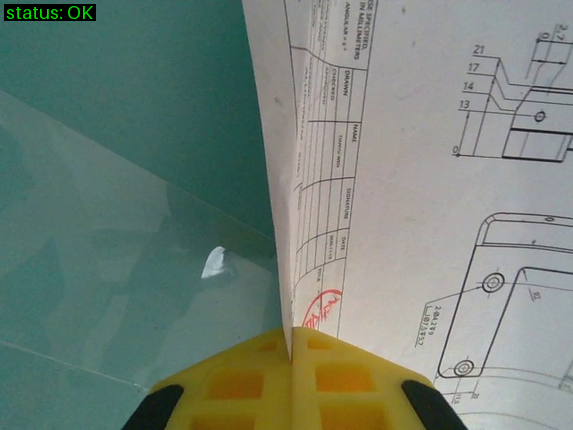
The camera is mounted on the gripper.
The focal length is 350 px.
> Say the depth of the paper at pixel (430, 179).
10.9 cm from the camera.
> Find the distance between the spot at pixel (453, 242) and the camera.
Maybe 11.8 cm.
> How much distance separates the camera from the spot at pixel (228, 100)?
Estimated at 9.5 cm.
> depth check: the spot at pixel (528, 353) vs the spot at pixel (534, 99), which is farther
I think the spot at pixel (528, 353).
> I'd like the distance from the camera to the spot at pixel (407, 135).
Depth: 10.3 cm.
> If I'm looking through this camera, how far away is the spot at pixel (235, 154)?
Approximately 10.1 cm.
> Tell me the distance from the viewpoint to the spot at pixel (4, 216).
Somewhere near 10.2 cm.
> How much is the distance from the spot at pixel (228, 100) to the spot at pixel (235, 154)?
Around 1.5 cm.
